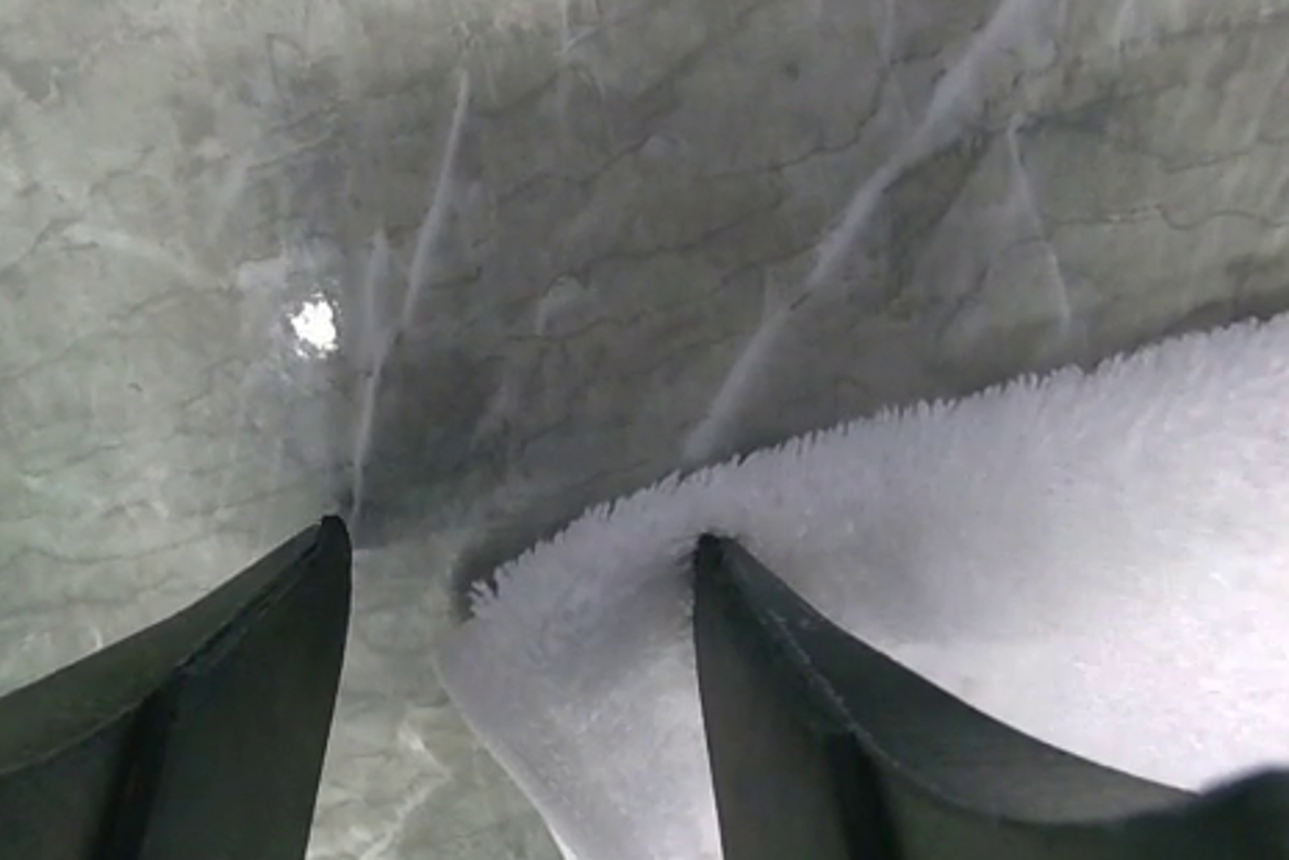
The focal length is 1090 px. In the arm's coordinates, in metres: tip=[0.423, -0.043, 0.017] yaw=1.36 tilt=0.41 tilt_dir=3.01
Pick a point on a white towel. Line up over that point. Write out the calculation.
White towel: pixel (1171, 559)
Where the gripper would land: (522, 534)
Error right in the picture ~ 0.088 m
Error up in the picture ~ 0.003 m
Picture right, in the arm's axes = (cos(yaw), sin(yaw)) = (cos(1.36), sin(1.36)) = (0.209, 0.978)
Picture up, in the arm's axes = (-sin(yaw), cos(yaw)) = (-0.978, 0.209)
Move = error right * picture right + error up * picture up = 0.088 * (0.209, 0.978) + 0.003 * (-0.978, 0.209) = (0.015, 0.087) m
Goal = tip + move = (0.423, -0.043) + (0.015, 0.087) = (0.438, 0.044) m
Distance to move = sqrt(0.015**2 + 0.087**2) = 0.088 m
Lined up to begin with (within 0.02 m)? 0.088 >= 0.02, so no
